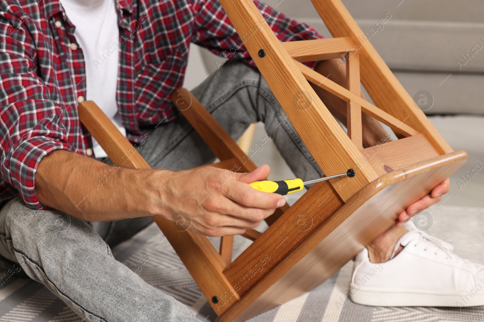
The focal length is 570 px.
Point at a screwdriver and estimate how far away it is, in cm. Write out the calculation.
Pixel: (293, 183)
Endpoints: (250, 186), (355, 173)
Size in pixels = sqrt((355 - 250)^2 + (186 - 173)^2) = 106 px
Actual size ≈ 16.5 cm
Depth = focal length * actual size / size in pixels = 570 * 16.5 / 106 = 88.7 cm
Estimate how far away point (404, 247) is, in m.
1.183
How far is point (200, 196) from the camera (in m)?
0.896
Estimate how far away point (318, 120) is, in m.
0.940
